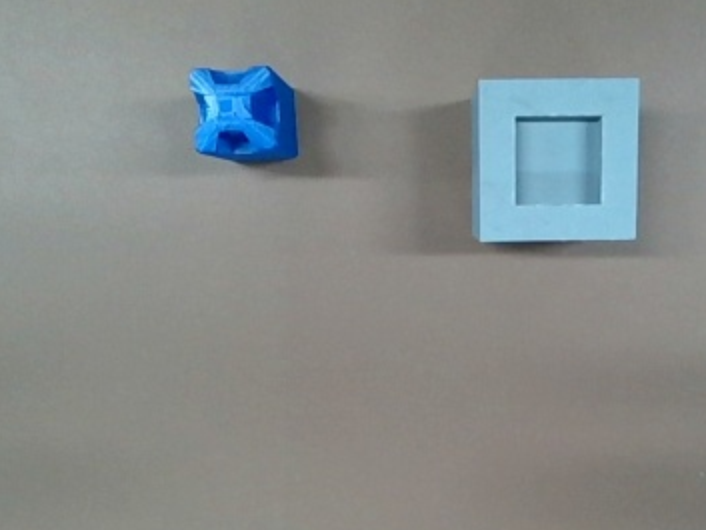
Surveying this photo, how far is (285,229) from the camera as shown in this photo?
1.723 ft

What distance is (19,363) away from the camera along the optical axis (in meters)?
0.546

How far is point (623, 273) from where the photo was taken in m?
0.508

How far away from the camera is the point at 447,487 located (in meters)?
0.529

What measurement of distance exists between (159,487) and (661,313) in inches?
14.52

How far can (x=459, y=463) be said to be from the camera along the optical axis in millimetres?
527

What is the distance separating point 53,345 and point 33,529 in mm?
133

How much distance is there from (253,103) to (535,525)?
13.37 inches

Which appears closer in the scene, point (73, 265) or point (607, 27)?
point (607, 27)

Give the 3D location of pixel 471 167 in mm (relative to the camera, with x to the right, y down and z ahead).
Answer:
(79, -64, 511)

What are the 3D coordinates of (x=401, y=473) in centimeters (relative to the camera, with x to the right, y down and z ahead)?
(3.4, 14.6, 53.1)

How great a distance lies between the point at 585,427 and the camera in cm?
51.8

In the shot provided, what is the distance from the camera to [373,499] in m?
0.534

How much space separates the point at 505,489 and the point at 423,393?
91mm

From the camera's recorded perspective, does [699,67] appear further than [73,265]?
No

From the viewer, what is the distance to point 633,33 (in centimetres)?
49.7

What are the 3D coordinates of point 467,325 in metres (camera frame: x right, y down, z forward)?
(0.078, 0.041, 0.520)

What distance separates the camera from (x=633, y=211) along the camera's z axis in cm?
43.5

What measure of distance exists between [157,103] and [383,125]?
14.6 centimetres

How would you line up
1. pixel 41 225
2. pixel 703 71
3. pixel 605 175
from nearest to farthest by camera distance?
pixel 605 175
pixel 703 71
pixel 41 225

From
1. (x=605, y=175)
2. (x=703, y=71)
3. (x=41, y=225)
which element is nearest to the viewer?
(x=605, y=175)

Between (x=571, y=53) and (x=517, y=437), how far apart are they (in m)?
0.261

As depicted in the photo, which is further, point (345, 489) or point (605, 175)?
point (345, 489)
